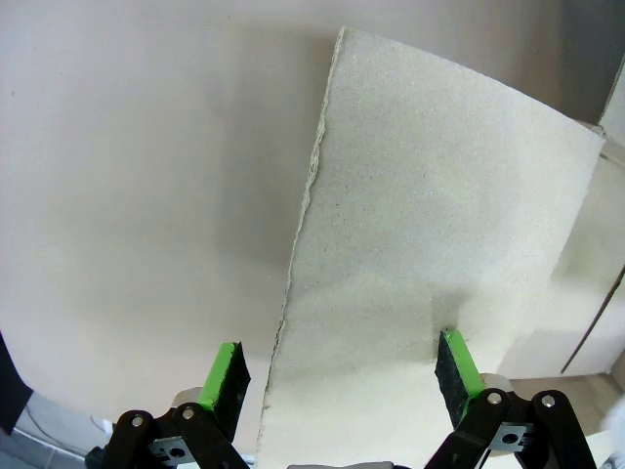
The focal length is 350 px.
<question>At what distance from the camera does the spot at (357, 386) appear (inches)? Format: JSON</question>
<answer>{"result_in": 6}</answer>
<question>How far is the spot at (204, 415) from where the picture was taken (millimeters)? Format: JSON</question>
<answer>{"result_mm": 93}</answer>
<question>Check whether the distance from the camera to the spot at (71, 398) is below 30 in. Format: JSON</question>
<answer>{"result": true}</answer>
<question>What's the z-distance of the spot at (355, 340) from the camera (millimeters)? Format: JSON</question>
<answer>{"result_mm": 130}</answer>
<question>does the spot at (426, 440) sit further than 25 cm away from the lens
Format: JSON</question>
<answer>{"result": false}</answer>
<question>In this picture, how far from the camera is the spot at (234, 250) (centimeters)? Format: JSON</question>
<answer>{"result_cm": 25}</answer>
